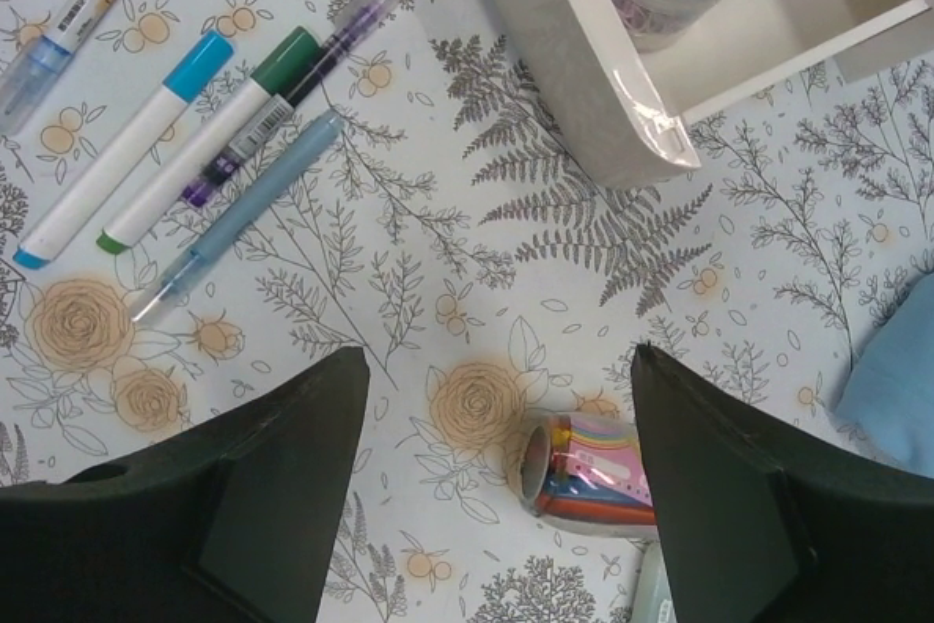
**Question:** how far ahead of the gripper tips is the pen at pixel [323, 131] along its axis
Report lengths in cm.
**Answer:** Only counting the approach direction, the pen at pixel [323, 131] is forward of the fingertip plane by 13.3 centimeters.

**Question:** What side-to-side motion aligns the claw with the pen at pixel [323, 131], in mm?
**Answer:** The lateral shift required before the jaws line up with the pen at pixel [323, 131] is 75 millimeters left.

